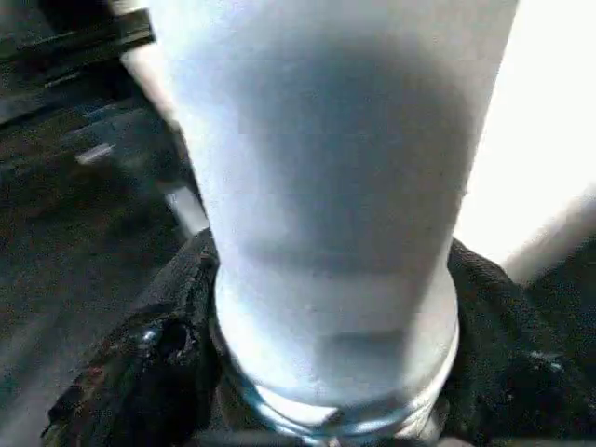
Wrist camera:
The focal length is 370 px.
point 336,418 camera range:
7 centimetres
